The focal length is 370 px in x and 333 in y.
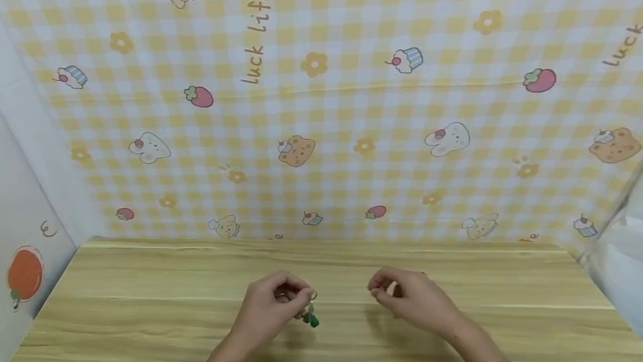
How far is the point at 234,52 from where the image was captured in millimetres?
523

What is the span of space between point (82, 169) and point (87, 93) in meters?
0.177

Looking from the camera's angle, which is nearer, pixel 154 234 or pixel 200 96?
pixel 200 96

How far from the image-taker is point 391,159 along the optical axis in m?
0.685

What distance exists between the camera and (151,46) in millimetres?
502

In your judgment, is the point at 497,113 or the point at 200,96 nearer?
the point at 200,96

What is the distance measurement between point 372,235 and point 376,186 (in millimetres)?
129

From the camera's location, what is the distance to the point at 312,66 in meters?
0.557

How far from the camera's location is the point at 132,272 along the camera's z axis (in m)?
0.683

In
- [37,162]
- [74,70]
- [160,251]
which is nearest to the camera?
[74,70]

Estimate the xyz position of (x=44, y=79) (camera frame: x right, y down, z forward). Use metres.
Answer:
(-0.436, -0.179, 0.524)

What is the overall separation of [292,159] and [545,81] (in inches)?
15.58

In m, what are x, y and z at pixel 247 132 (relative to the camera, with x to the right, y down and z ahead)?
(-0.124, -0.090, 0.614)

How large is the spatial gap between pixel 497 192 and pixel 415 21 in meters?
0.387

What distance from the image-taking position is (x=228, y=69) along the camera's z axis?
53.5 centimetres

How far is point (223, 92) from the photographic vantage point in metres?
0.556

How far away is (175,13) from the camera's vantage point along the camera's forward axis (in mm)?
474

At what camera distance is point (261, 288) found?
50.4cm

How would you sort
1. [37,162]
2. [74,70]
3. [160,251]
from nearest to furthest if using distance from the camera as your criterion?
[74,70], [37,162], [160,251]

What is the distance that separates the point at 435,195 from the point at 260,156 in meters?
0.339

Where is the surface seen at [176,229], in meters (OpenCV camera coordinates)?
(-0.306, 0.115, 0.751)

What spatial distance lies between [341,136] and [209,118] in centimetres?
22.3

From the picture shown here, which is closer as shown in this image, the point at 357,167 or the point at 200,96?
the point at 200,96
